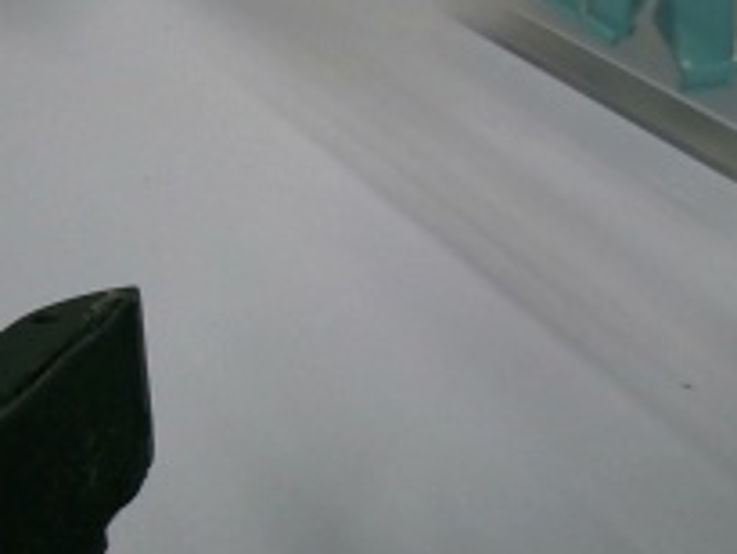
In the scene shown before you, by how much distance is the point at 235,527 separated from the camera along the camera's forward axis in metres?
0.146

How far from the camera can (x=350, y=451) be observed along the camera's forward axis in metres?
0.152

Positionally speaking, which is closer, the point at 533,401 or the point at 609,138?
the point at 533,401

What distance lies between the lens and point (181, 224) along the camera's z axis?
0.654 ft

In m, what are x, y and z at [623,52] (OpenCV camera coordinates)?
(0.065, -0.057, 0.191)

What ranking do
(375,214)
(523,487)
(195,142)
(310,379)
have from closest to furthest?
(523,487) → (310,379) → (375,214) → (195,142)

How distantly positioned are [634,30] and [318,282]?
9.7 cm

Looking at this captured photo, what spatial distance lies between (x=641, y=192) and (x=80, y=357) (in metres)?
0.144

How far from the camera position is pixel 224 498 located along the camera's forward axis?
15.0cm

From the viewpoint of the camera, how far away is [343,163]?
20.5cm

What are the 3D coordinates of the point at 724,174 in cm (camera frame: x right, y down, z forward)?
(8.7, -2.5, 18.3)

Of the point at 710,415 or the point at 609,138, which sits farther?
the point at 609,138

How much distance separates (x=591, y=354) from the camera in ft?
0.514

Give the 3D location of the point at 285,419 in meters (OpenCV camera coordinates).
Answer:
(-0.016, 0.028, 0.159)

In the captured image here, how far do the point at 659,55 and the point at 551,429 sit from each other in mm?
97

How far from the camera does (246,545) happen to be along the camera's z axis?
0.143 meters

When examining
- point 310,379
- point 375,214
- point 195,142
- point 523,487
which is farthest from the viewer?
point 195,142

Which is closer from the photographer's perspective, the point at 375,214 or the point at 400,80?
the point at 375,214

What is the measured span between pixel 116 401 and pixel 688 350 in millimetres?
115

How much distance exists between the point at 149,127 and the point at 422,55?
0.267 ft

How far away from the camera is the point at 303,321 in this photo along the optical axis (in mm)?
173

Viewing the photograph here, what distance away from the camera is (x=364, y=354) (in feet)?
0.543

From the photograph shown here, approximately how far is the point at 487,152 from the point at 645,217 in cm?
4.5
